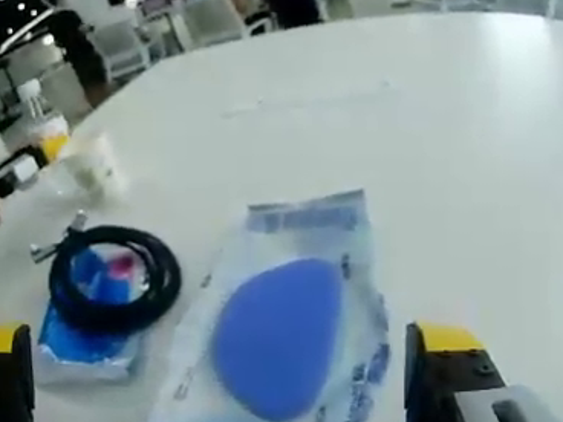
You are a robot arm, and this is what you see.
**Question:** Please report the distance between the lens and the blue sponge packet at (273, 347). Roughly is fine. Tell me briefly.
**Answer:** About 18 cm from the camera.

**Question:** How far from the camera would you say the spot at (130, 107) is? Roughly is fine. Answer in a sentence.
**Answer:** Its depth is about 66 cm.

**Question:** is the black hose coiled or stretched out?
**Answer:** It's coiled into a loop.

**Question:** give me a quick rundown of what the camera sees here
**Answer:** A white table with a rounded edge holds a blue teardrop-shaped item on a clear printed wrapper, next to a coiled black hose on a blue and white packet. Some blurry items sit near the left edge of the table, and there are chairs in the background. Black and yellow gripper parts show at the lower left and right.

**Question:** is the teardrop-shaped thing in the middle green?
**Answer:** No, it's blue.

